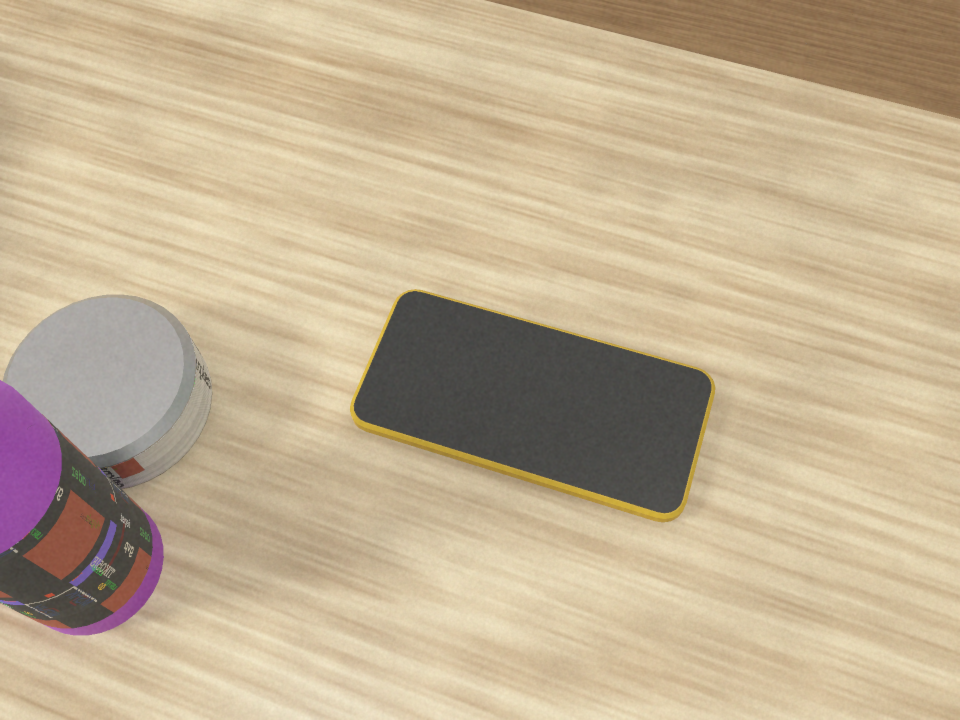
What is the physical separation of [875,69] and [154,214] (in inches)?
54.29

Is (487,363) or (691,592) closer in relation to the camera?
(691,592)

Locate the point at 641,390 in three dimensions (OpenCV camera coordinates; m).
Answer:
(0.073, 0.014, 0.450)

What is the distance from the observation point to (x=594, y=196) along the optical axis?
0.509 m

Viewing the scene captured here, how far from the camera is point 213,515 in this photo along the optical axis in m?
0.438

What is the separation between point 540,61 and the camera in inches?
21.67

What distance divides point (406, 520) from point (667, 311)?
159 mm

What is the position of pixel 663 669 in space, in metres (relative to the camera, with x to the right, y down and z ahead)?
(0.074, 0.125, 0.403)

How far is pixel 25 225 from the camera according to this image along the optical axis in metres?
0.511

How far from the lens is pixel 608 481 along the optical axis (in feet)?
1.415

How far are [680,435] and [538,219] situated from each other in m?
0.136

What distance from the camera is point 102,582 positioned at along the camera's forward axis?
0.382m

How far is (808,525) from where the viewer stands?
16.86 inches

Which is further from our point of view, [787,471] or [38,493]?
[787,471]

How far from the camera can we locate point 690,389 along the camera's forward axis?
17.70 inches

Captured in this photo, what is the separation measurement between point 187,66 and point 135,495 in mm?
251

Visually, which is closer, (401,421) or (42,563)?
(42,563)
